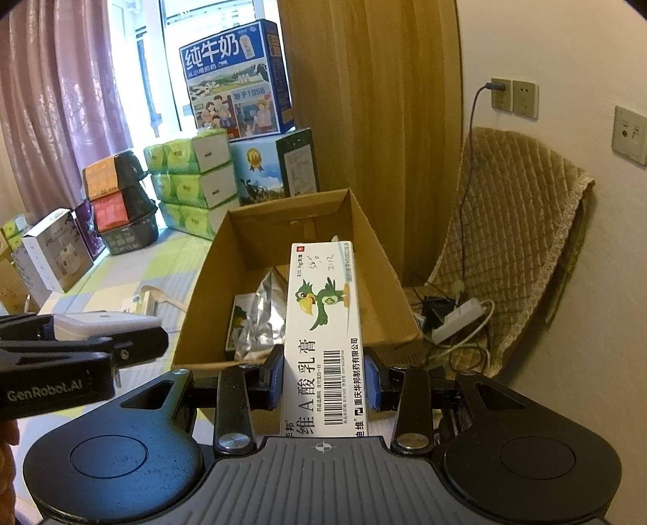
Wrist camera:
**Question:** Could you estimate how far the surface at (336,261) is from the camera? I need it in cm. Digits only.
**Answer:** 16.5

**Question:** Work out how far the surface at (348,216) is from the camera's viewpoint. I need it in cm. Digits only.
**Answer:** 51.9

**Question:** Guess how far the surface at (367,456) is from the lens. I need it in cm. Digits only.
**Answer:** 5.1

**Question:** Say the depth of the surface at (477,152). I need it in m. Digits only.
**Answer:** 0.683

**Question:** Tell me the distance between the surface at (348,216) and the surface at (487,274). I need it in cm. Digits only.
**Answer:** 43.7

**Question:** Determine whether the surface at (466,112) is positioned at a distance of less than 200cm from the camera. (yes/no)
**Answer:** yes

